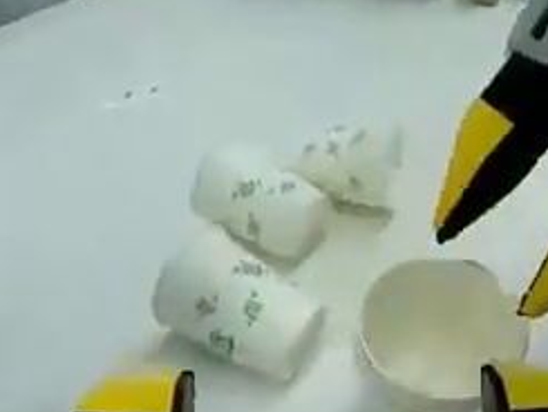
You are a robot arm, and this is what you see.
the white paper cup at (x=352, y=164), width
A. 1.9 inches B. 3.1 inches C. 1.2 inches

B

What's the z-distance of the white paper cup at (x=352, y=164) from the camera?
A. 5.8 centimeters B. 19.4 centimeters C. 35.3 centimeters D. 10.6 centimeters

C

